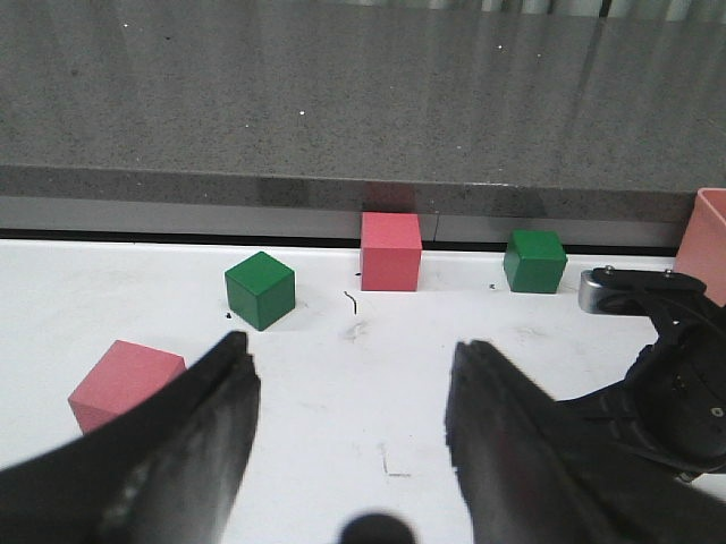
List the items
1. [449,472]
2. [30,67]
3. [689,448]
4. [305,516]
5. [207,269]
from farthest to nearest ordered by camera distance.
[30,67], [207,269], [449,472], [305,516], [689,448]

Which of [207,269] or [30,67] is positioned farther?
[30,67]

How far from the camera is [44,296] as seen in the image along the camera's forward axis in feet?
1.84

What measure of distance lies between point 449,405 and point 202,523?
5.5 cm

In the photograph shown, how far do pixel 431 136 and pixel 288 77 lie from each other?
0.24m

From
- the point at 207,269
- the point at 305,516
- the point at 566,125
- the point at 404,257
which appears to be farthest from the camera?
the point at 566,125

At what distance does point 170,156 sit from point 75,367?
0.23 m

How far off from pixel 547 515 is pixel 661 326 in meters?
0.29

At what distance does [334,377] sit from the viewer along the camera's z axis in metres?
0.50

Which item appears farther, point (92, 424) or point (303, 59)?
point (303, 59)

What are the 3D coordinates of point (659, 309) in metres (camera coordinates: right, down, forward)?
(0.175, 0.037, 0.332)

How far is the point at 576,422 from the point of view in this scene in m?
0.08

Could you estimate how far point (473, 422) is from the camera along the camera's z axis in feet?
0.34

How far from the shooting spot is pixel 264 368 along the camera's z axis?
19.79 inches

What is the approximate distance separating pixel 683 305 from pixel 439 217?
0.31 metres

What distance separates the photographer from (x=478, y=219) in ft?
2.04

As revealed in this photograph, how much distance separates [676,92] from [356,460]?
0.70 meters

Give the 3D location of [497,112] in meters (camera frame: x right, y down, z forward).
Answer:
(0.173, -0.173, 0.722)

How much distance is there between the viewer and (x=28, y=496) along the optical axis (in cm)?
6.1

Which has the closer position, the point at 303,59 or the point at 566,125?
the point at 566,125

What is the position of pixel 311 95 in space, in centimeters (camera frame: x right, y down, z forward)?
(-6.9, -20.0, 73.7)

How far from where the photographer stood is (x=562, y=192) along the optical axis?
0.59 meters

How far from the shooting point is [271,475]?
1.394 ft
